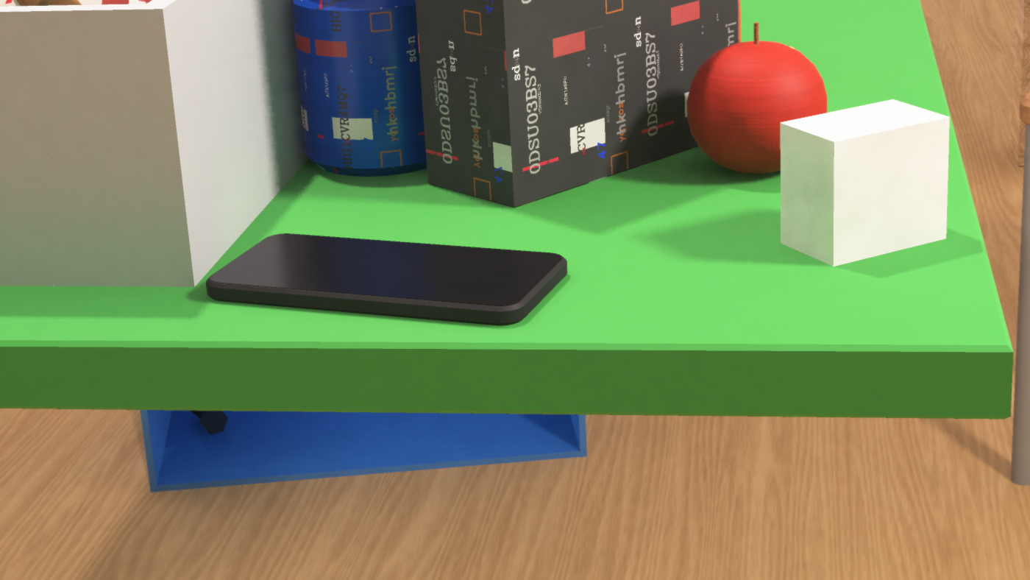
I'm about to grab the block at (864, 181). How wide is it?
I'd say 7.1 centimeters.
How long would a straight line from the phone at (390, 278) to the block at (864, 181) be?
It's about 20.0 centimeters.
